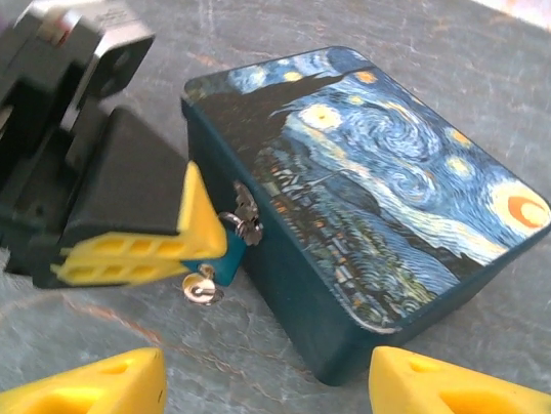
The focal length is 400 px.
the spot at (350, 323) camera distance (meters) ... 0.151
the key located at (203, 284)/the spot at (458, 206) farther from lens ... spot at (458, 206)
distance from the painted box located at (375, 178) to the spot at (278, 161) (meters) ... 0.048
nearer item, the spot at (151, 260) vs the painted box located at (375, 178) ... spot at (151, 260)
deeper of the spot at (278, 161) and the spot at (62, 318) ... spot at (62, 318)
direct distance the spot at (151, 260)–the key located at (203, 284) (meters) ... 0.024
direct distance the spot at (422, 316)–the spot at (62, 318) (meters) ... 0.197
